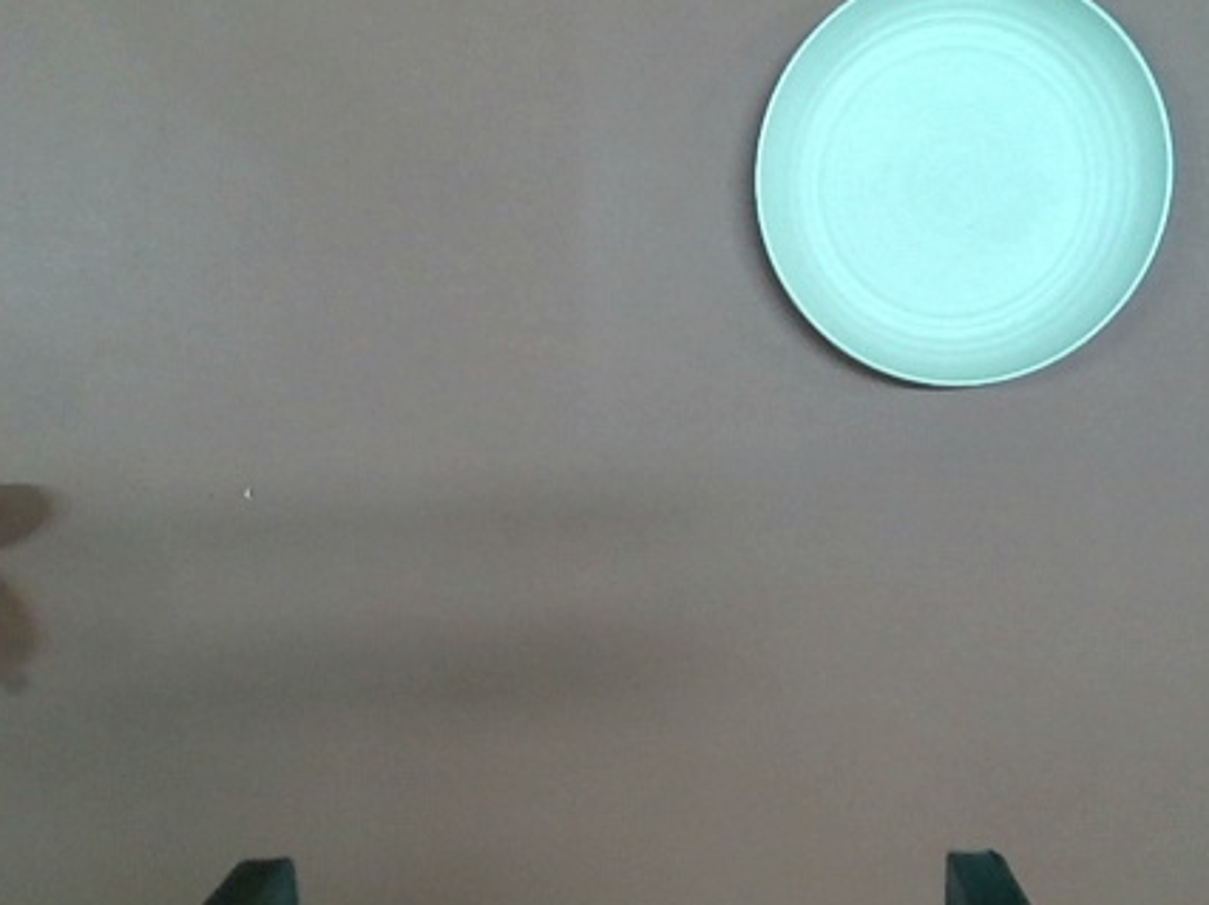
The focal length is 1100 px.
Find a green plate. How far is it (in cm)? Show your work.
Location: (963, 171)
Endpoints: (756, 173), (1170, 173)
Span in the image = 1170 - 756 = 414 px
Real span ≈ 22.6 cm
Depth = focal length * real span / span in the image = 1100 * 22.6 / 414 = 60.0 cm
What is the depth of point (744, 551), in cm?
64.5
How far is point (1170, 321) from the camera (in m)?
0.62
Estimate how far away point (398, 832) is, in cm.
67.8
